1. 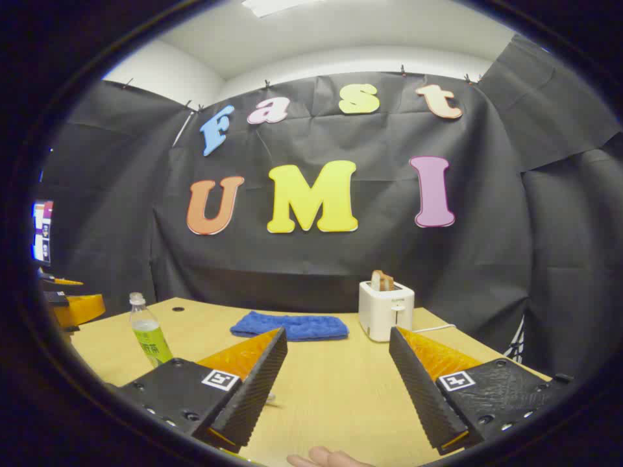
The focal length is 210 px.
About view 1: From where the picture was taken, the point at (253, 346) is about 4.6 inches away.
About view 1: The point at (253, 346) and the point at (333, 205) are 26.7 inches apart.
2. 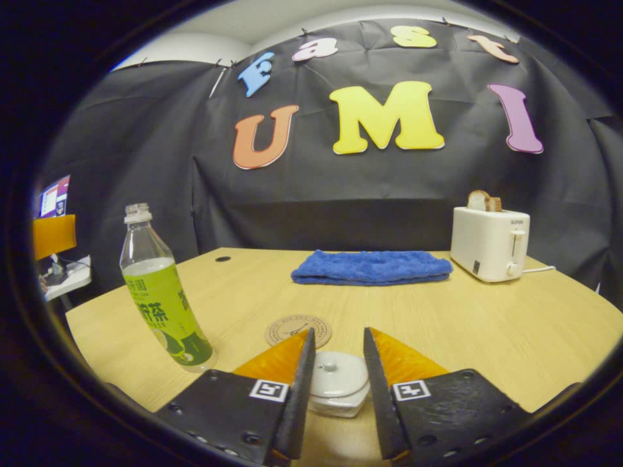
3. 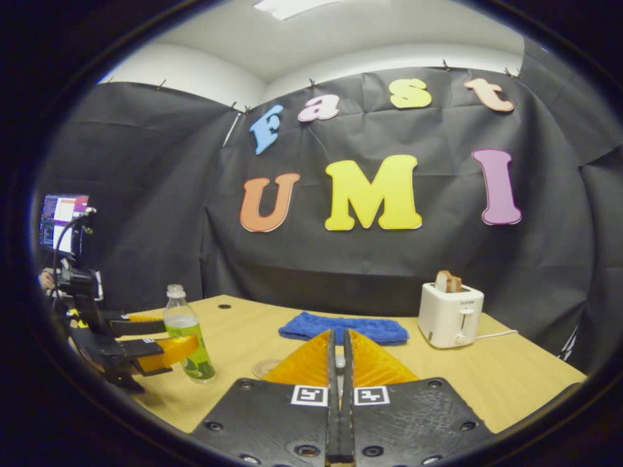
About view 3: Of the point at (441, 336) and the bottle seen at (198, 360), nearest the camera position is the bottle seen at (198, 360).
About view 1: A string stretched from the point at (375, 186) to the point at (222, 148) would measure 31.8 inches.
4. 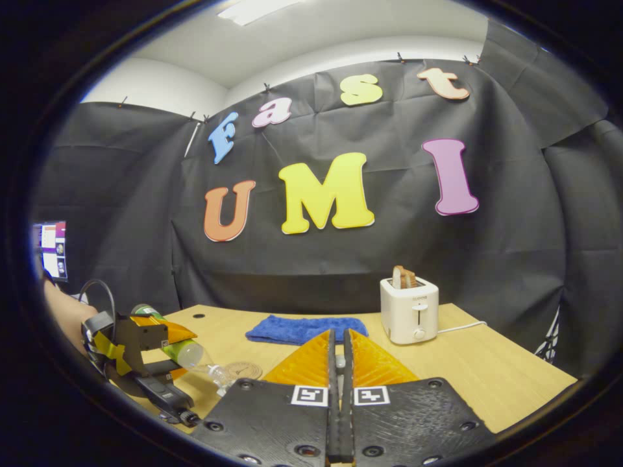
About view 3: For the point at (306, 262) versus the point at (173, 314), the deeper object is the point at (306, 262).
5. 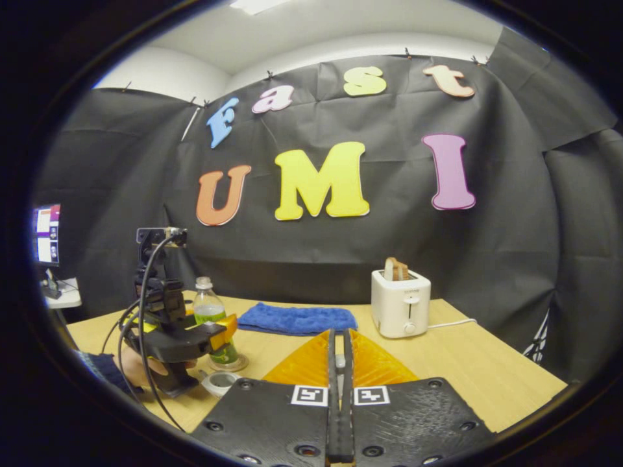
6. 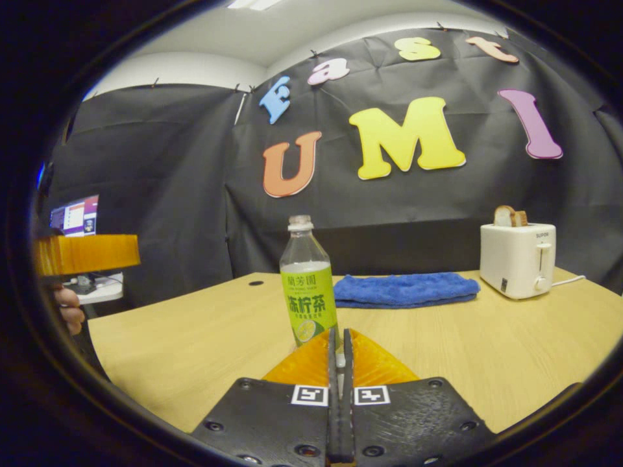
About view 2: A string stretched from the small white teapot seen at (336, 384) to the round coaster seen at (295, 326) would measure 7.6 inches.
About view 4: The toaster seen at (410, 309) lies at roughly 15.3 inches from the camera.
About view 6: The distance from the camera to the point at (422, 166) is 20.5 inches.
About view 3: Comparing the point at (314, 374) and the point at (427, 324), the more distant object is the point at (427, 324).
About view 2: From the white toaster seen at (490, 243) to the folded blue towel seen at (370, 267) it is 10.5 inches.
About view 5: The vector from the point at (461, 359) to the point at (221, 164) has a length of 46.9 inches.
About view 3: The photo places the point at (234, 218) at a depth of 39.0 inches.
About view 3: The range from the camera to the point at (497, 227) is 17.9 inches.
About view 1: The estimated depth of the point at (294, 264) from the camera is 29.5 inches.
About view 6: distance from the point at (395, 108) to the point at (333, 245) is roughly 23.7 inches
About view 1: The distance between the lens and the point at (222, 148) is 37.5 inches.
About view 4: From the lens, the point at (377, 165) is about 26.4 inches away.
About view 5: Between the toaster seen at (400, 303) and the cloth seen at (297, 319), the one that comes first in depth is the toaster.
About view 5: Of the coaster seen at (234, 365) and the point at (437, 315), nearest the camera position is the coaster seen at (234, 365).
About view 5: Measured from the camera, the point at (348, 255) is 26.0 inches away.
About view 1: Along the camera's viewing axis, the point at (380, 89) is 31.4 inches out.
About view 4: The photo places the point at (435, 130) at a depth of 22.6 inches.
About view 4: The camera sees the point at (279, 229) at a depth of 30.9 inches.
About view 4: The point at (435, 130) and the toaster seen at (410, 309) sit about 27.1 inches from each other.
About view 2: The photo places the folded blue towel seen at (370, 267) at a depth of 17.5 inches.
